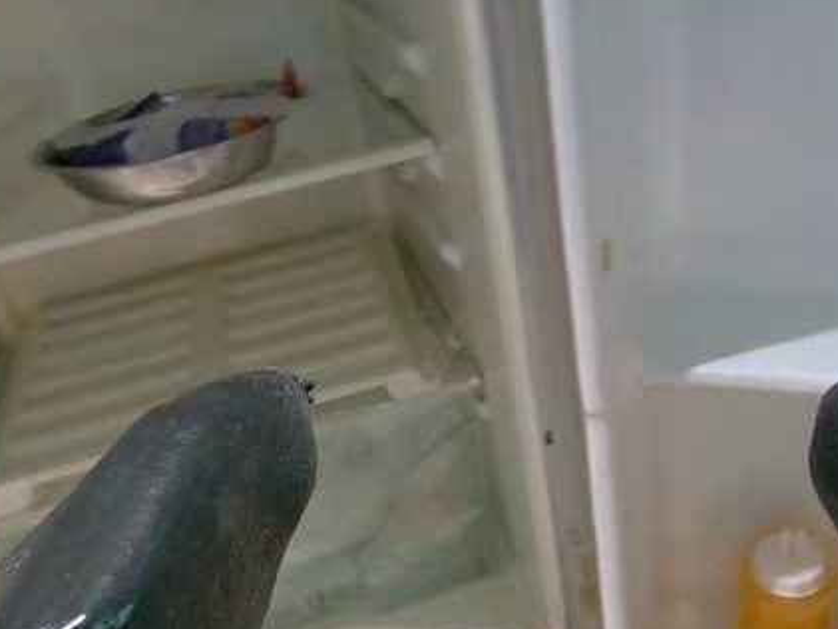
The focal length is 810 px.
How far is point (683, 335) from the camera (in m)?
0.36
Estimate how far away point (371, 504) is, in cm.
63.9
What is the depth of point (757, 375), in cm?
33.5
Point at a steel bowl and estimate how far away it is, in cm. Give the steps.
Location: (208, 168)
Edges: (60, 176), (270, 158)
Span in the image = √((270 − 60)² + (176 − 158)²) = 211 px
True span ≈ 11.8 cm
Distance = focal length × true span / span in the image = 810 × 11.8 / 211 = 45.3 cm
